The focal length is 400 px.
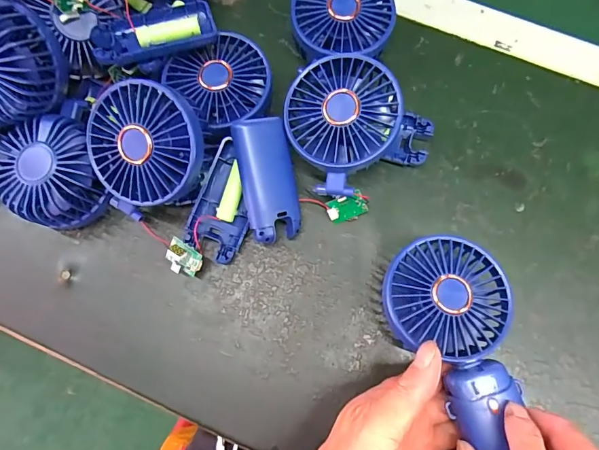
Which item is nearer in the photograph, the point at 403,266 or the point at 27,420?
the point at 403,266

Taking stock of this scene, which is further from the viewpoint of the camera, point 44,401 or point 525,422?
point 44,401

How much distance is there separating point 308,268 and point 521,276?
6.78 inches

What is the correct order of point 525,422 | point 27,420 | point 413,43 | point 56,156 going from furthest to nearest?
1. point 27,420
2. point 413,43
3. point 56,156
4. point 525,422

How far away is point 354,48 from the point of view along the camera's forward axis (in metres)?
0.33

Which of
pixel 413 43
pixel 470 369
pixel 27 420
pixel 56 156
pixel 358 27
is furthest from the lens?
pixel 27 420

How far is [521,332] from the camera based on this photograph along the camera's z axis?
313 mm

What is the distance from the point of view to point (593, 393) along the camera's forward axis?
0.30 metres

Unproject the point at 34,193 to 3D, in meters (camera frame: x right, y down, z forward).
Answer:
(-0.202, -0.024, 0.305)

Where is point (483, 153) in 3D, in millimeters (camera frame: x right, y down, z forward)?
(160, -63, 349)

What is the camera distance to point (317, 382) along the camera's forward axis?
30.6 centimetres

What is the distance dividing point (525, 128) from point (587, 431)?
244 mm

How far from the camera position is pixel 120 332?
1.038 feet

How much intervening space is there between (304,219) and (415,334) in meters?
0.13

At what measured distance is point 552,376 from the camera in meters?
0.30

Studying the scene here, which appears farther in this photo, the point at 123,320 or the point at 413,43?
the point at 413,43

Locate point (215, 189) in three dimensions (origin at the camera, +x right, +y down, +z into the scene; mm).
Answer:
(-67, -28, 318)

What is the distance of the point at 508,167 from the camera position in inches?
13.59

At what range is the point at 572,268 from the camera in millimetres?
322

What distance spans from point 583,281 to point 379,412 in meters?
0.21

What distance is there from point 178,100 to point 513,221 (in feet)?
0.92

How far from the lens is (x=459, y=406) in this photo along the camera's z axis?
26.4 centimetres

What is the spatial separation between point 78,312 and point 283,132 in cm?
21.6
